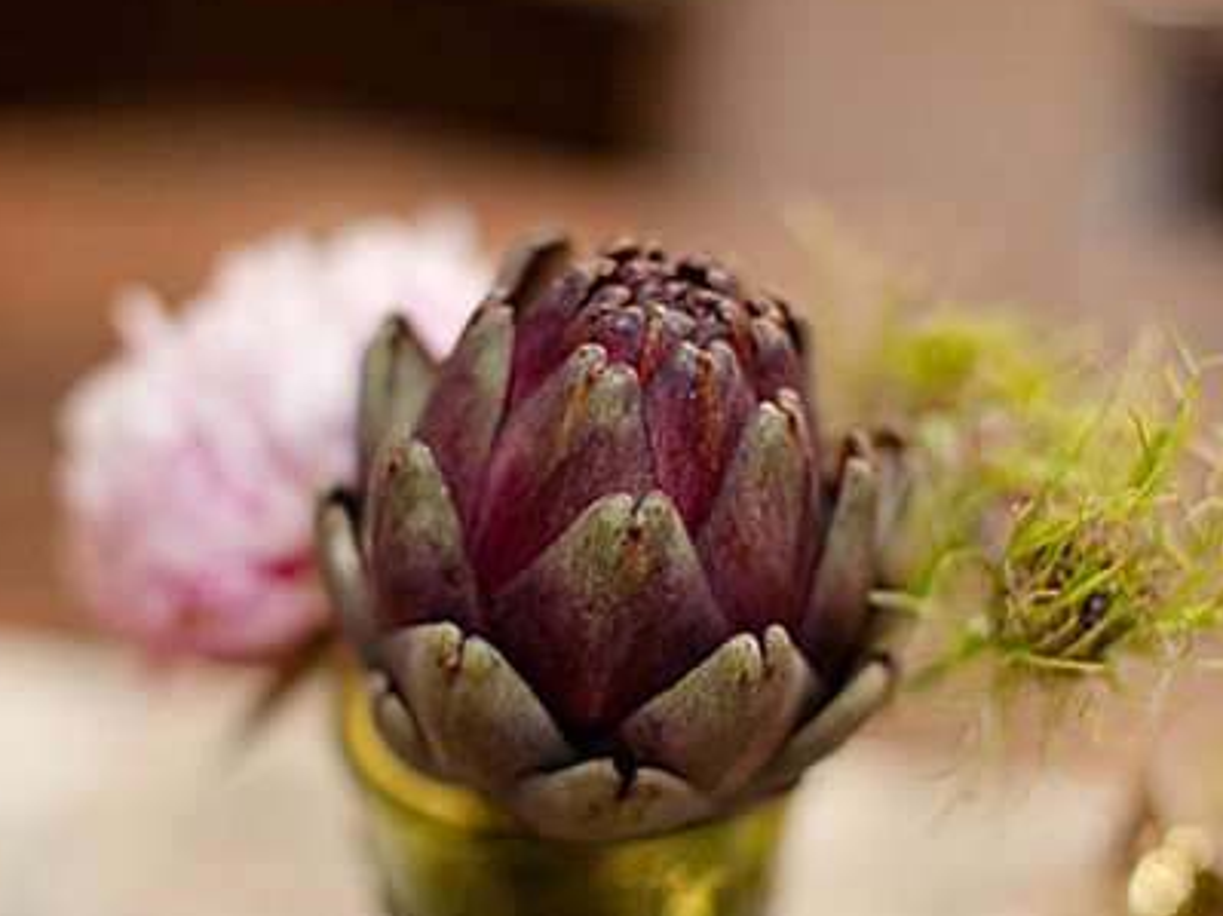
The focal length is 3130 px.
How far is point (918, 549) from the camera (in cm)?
49.3
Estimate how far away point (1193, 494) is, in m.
0.498
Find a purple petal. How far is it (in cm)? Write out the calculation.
Pixel: (608, 614)
Edge pixels: (544, 700), (678, 516)
Span in pixels = √((678 - 544)² + (700 - 516)²) = 228 px
Physical span ≈ 3.2 cm
Distance from the camera = focal length · physical span / span in pixels = 3130 · 3.2 / 228 = 43.9 cm
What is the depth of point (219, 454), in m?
0.513
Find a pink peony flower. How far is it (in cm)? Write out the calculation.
Pixel: (243, 430)
Edge pixels: (108, 623), (436, 209)
Span in pixels = √((436 - 108)² + (623 - 209)²) = 528 px
Physical span ≈ 8.8 cm
Distance from the camera = focal length · physical span / span in pixels = 3130 · 8.8 / 528 = 52.2 cm
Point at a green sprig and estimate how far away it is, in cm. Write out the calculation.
Pixel: (1055, 516)
Edge pixels: (816, 222), (1184, 669)
Span in pixels = √((1184 - 816)² + (669 - 222)²) = 579 px
Physical span ≈ 8.9 cm
Distance from the camera = focal length · physical span / span in pixels = 3130 · 8.9 / 579 = 48.1 cm
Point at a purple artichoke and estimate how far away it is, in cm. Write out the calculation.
Pixel: (608, 546)
Edge pixels: (522, 246), (688, 822)
Span in pixels = √((688 - 522)² + (822 - 246)²) = 599 px
Physical span ≈ 8.6 cm
Distance from the camera = focal length · physical span / span in pixels = 3130 · 8.6 / 599 = 44.9 cm
